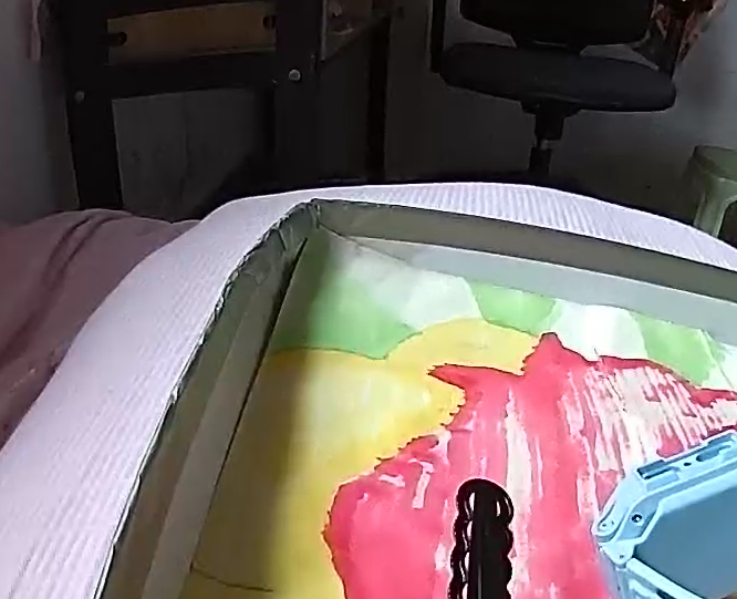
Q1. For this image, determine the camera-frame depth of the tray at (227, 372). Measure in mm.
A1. Approximately 196 mm.

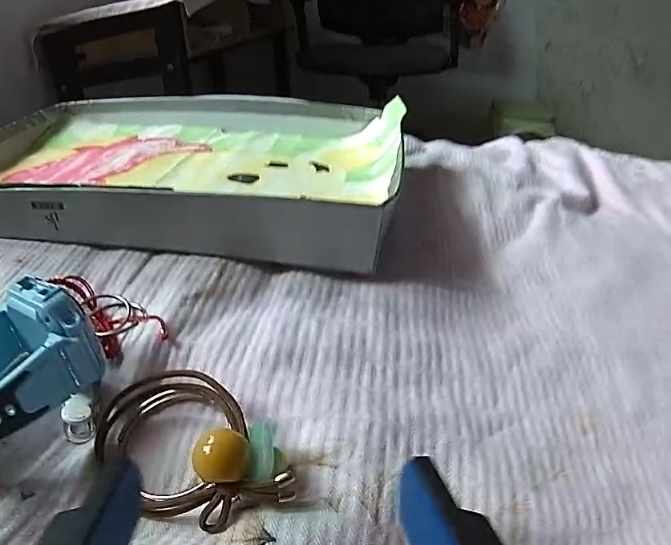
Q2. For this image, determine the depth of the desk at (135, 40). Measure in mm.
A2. Approximately 974 mm.

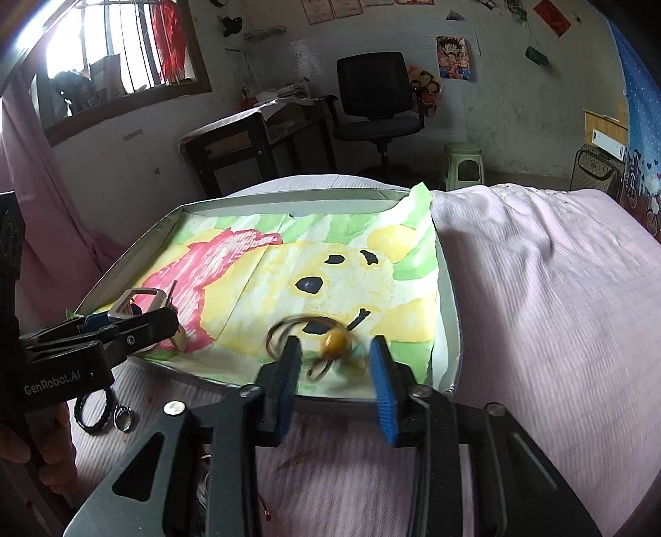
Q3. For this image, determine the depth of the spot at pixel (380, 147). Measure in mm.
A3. Approximately 1346 mm.

